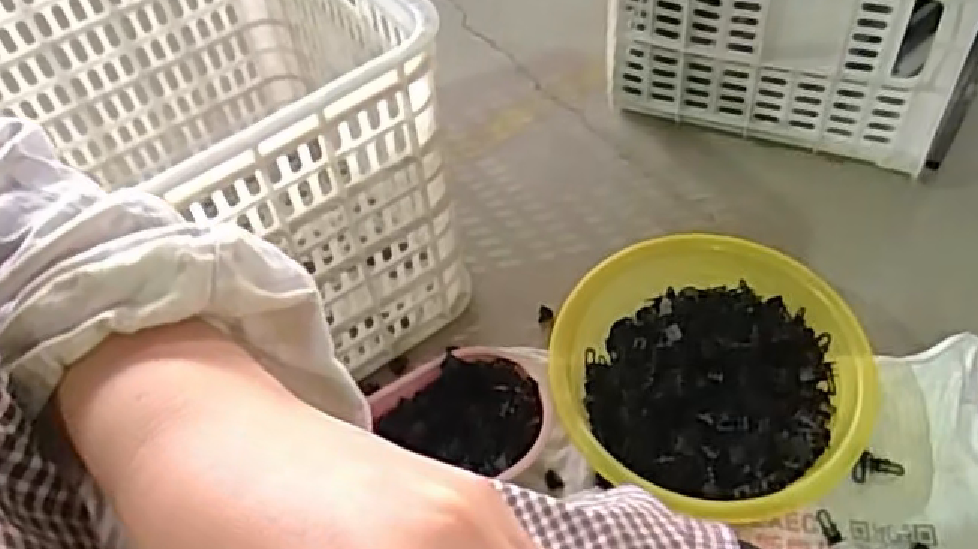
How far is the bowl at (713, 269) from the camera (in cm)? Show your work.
Opposite edges: (549, 378), (876, 378)
Real size ~ 32.5 cm
Size in pixels = 876 - 549 = 327 px
Focal length ~ 890 px
Distance from the camera = focal length * real size / size in pixels = 890 * 32.5 / 327 = 88.5 cm
